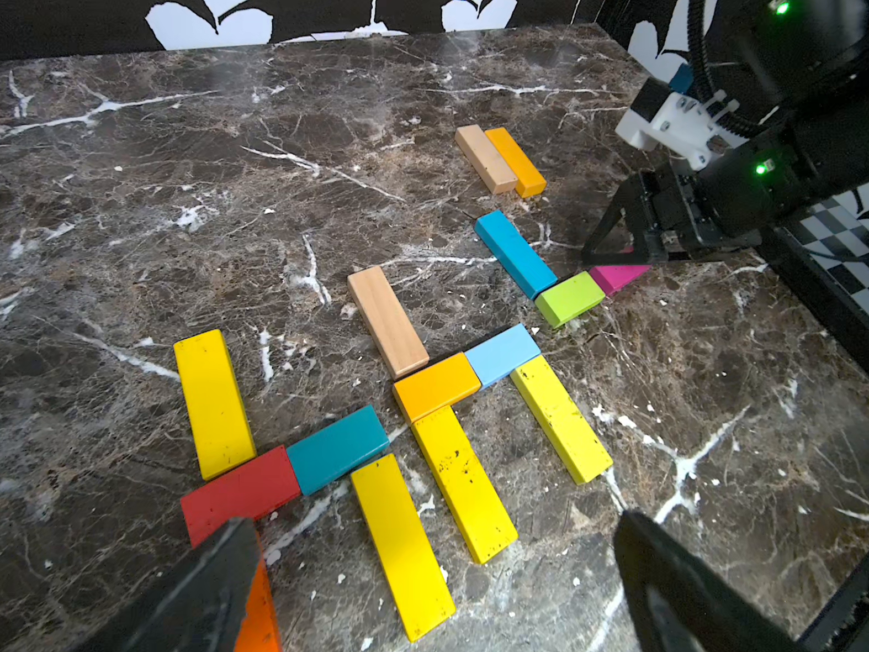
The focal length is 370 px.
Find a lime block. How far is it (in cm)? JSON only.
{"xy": [569, 296], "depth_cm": 33.3}
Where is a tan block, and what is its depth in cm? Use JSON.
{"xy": [386, 323], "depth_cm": 29.0}
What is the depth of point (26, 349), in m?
0.247
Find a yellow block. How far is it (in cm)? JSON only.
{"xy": [402, 542], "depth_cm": 22.1}
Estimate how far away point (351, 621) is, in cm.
21.1
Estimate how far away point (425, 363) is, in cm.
29.4
